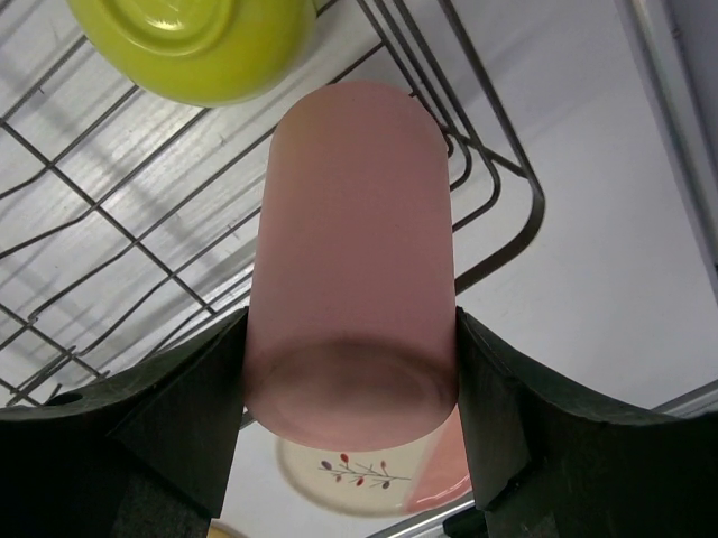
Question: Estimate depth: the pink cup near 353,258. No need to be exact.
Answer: 12cm

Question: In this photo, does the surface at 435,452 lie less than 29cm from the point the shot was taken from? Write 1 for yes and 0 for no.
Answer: 0

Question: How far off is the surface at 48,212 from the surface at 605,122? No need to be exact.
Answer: 36cm

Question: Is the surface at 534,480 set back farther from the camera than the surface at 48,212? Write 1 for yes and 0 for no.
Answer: 0

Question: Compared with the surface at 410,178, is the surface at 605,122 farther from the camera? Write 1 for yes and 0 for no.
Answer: 1

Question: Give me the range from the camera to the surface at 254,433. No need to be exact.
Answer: 40cm

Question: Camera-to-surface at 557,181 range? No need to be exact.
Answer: 29cm

